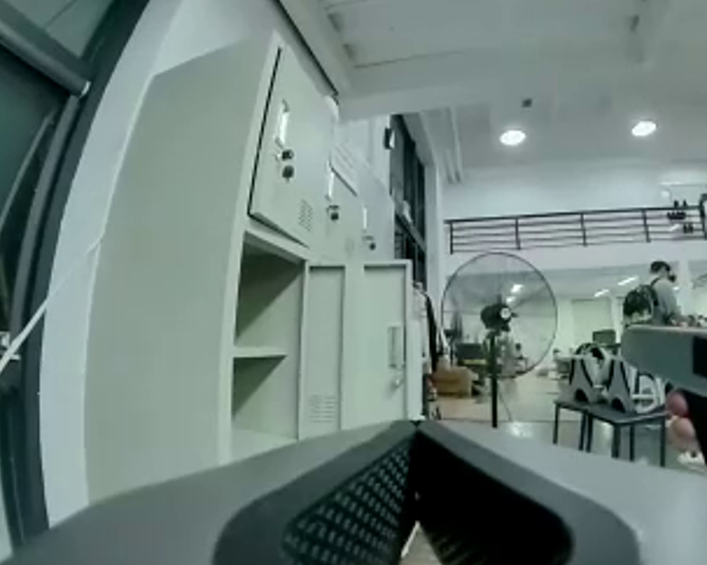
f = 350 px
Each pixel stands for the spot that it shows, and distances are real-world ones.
**Question:** Give an estimate of the distance between the spot at (323, 220) and the spot at (99, 201).
**Answer:** 58.5 centimeters.

**Question:** Find which of the spot at (134, 339) and the spot at (325, 257) lies farther from the camera.
**Answer:** The spot at (325, 257).

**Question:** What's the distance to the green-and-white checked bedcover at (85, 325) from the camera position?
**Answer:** No green-and-white checked bedcover in view.

